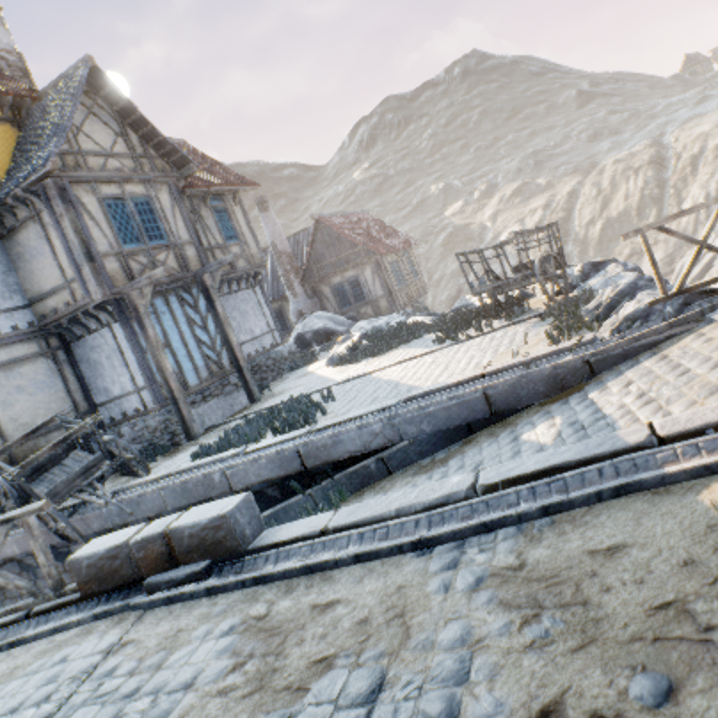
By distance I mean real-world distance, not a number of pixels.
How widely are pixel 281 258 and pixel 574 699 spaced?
2780 cm

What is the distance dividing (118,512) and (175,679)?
288 inches

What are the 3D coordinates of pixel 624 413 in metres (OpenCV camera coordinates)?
(2.76, 0.54, 5.80)

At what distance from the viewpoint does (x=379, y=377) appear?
12.4m

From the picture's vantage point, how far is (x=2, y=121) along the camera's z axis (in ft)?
48.1

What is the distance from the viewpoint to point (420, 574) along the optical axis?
4104mm

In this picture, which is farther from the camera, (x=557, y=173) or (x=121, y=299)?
(x=557, y=173)

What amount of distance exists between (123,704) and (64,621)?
2151 millimetres

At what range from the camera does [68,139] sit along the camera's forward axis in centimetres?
1394

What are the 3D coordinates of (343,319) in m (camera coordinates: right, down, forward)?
(-0.66, -2.03, 27.15)

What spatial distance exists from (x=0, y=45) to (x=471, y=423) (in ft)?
59.6

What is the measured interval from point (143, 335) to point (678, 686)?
13.6 meters

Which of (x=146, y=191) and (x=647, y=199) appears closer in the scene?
(x=146, y=191)

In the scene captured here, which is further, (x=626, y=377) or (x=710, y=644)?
(x=626, y=377)

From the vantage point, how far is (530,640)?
9.96 feet

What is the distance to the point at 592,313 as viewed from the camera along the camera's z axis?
923 centimetres

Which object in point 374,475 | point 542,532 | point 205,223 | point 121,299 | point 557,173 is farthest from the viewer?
point 557,173

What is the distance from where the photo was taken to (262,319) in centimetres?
2128

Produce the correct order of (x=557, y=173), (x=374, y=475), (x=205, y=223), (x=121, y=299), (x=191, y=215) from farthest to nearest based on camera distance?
(x=557, y=173), (x=205, y=223), (x=191, y=215), (x=121, y=299), (x=374, y=475)

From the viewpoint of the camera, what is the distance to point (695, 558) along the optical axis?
3.05 metres

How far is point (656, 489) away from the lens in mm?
3816

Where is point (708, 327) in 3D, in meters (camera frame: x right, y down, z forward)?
(4.13, -0.38, 6.46)

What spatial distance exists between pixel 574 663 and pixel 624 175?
204ft
